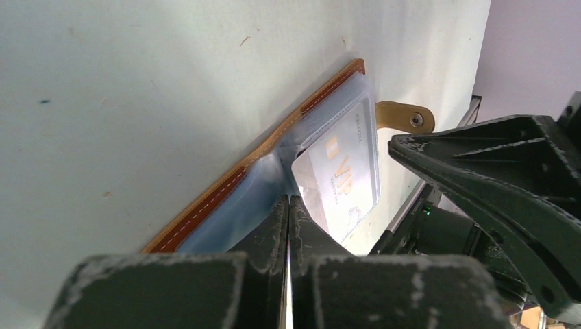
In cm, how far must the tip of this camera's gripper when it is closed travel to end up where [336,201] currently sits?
3.0

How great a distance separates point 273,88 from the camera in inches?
5.04

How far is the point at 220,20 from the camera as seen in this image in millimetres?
99

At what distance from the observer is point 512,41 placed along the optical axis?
0.473 m

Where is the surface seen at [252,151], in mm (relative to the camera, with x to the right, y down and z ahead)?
(-17, -6, 129)

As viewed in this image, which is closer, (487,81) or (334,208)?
(334,208)

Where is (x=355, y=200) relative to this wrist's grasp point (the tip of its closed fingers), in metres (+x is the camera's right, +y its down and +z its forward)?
(0.041, 0.004, 0.032)

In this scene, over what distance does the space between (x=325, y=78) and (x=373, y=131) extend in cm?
4.3

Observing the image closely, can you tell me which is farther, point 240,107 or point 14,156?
point 240,107

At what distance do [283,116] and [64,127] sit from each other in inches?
3.34

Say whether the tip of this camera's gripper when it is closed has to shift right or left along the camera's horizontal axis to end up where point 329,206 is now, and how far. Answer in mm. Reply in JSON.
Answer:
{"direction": "right", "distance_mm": 22}

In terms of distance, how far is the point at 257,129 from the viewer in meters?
0.127

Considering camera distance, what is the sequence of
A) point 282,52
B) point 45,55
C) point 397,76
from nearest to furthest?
point 45,55
point 282,52
point 397,76

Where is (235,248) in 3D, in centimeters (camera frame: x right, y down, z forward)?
(-1.6, 2.3, 8.3)

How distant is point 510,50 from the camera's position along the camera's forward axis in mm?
481

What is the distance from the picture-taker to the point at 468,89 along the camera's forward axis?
452 mm

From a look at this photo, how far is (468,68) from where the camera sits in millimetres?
407

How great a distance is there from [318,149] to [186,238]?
70 millimetres

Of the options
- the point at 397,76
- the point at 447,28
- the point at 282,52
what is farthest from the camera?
the point at 447,28

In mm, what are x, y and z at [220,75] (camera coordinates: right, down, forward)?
(-26, -32, 106)

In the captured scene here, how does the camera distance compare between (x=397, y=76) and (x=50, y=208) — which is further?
(x=397, y=76)

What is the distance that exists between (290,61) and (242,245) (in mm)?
84

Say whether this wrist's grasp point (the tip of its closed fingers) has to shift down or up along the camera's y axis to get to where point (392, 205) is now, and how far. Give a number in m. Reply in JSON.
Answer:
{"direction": "down", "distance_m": 0.025}

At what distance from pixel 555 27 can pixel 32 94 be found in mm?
610

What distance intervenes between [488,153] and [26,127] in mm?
201

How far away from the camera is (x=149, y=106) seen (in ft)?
0.293

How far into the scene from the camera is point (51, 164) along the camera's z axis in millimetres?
75
